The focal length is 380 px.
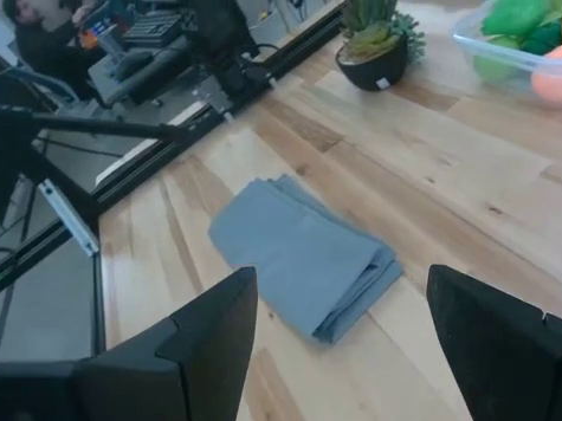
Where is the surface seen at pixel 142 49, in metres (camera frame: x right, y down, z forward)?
(-0.420, -0.493, 1.199)

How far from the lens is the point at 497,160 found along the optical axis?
36.7cm

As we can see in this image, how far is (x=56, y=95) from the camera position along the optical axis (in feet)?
14.090

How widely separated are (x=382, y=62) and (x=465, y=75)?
4.22 inches

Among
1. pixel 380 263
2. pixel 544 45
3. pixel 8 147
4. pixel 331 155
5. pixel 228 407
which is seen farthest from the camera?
pixel 8 147

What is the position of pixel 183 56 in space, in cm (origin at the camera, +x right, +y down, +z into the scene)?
(-25.4, -40.7, 103.1)

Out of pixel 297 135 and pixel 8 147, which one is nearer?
pixel 297 135

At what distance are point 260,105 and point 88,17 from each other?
3.504 meters

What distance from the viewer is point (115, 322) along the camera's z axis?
506mm

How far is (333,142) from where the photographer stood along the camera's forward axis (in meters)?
0.525

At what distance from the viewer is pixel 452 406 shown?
10.02 inches

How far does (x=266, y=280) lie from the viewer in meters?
0.399

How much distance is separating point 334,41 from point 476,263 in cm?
56.9

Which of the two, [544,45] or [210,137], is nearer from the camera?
[544,45]

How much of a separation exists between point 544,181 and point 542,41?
167mm

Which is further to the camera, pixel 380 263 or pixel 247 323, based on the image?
pixel 380 263

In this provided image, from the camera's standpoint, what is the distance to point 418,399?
0.879ft

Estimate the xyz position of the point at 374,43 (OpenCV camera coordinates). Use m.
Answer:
(0.124, -0.221, 0.499)

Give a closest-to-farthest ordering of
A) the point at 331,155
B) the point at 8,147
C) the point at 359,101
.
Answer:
the point at 331,155 → the point at 359,101 → the point at 8,147

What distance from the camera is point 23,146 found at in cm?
64.1

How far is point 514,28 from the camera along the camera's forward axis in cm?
40.3

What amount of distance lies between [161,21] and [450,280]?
4.252ft

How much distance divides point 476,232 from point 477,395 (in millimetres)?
284
